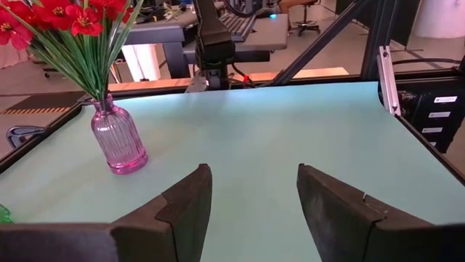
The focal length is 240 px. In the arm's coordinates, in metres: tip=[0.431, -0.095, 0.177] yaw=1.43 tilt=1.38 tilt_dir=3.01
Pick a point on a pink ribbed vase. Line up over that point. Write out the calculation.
Pink ribbed vase: at (119, 137)
Where the gripper would land: below the image
Gap right in the image ≈ -0.201 m
Gap up in the image ≈ 0.231 m
Image right, in the arm's axes = (cos(yaw), sin(yaw)) = (cos(1.43), sin(1.43)) = (0.140, 0.990)
Image up, in the arm's axes = (-sin(yaw), cos(yaw)) = (-0.990, 0.140)
Move = gap right * image right + gap up * image up = -0.201 * (0.140, 0.990) + 0.231 * (-0.990, 0.140) = (-0.257, -0.167) m
New position = tip + move = (0.431, -0.095) + (-0.257, -0.167) = (0.174, -0.262) m
Length of the move = sqrt((-0.257)^2 + (-0.167)^2) = 0.306 m
Already lined up (within 0.02 m)? 0.306 >= 0.02, so no
